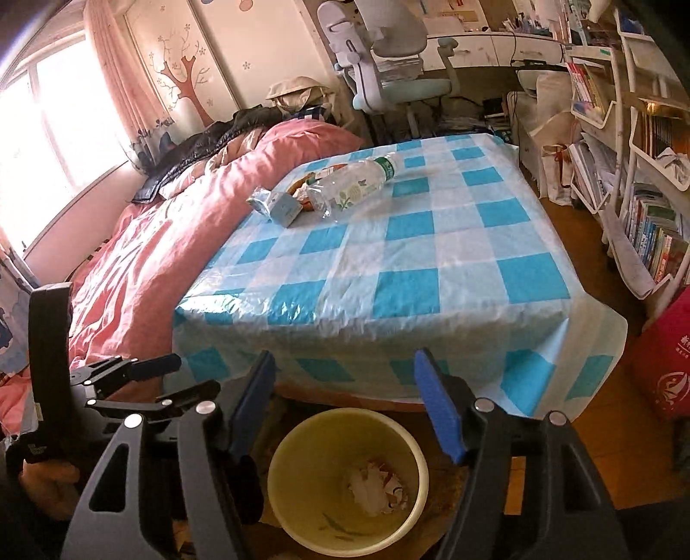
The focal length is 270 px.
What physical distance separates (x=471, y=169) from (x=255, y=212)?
411 millimetres

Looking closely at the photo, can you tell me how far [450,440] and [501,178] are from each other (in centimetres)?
37.0

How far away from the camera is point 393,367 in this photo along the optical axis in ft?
0.819

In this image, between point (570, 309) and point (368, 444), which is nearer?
point (570, 309)

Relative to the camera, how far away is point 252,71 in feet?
3.529

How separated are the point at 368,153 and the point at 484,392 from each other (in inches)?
20.96

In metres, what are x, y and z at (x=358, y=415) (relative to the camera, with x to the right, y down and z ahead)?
(0.019, 0.175, 0.339)

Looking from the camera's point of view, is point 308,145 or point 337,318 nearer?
point 337,318

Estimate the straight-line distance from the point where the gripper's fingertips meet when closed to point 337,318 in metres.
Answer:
0.104

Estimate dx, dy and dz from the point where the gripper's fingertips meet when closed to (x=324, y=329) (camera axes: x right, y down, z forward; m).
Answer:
(-0.020, 0.000, 0.110)

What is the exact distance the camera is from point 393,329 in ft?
0.694

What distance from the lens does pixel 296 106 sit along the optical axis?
1.097 meters

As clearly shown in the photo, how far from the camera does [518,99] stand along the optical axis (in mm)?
825

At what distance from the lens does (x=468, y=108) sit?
1.310 metres

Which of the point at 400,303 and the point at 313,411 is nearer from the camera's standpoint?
the point at 400,303

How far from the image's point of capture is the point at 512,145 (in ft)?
1.403

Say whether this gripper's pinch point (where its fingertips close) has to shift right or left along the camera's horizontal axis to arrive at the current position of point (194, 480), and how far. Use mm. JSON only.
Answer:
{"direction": "left", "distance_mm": 36}

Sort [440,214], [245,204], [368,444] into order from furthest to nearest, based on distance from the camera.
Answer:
[245,204] > [368,444] > [440,214]

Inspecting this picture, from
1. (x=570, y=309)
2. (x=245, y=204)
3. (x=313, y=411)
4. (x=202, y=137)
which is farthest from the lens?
(x=202, y=137)

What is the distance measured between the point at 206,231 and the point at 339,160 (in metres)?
0.337

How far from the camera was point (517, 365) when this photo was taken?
0.198 meters

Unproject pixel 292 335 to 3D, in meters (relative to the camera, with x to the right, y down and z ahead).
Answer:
(-0.052, 0.045, 0.258)

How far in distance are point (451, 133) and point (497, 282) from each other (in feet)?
5.217

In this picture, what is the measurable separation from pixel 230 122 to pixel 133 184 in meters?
0.712

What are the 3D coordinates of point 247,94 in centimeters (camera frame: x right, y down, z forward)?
(-58.4, -117.5, 120.3)

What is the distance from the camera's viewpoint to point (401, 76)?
68.9 centimetres

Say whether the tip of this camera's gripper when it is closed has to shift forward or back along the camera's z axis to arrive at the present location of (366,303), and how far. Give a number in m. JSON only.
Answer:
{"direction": "forward", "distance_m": 0.100}
